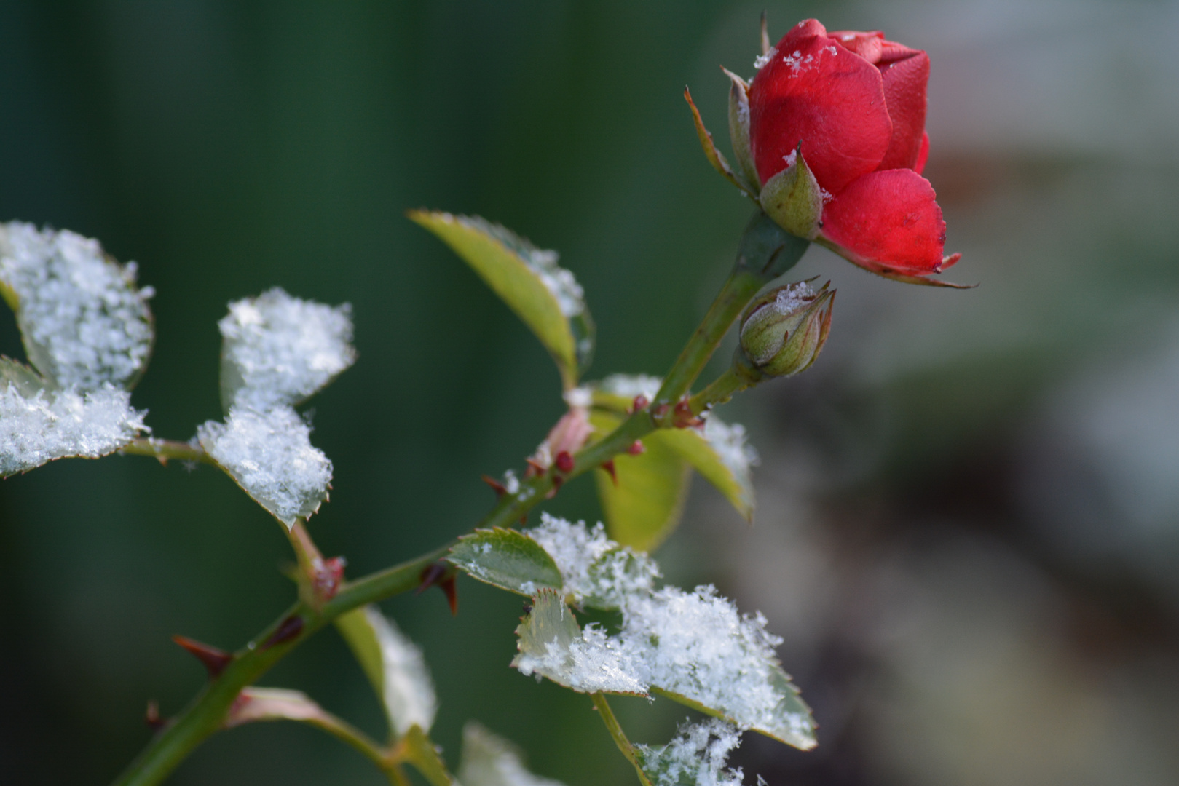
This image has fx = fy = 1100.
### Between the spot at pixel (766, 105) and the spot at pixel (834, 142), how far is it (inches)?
0.3 inches

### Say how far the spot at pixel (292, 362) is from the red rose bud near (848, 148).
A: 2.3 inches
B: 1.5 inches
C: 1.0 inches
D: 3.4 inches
A

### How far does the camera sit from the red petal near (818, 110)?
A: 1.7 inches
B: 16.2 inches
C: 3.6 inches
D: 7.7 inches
C

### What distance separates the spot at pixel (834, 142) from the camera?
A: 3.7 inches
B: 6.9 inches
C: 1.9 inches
A

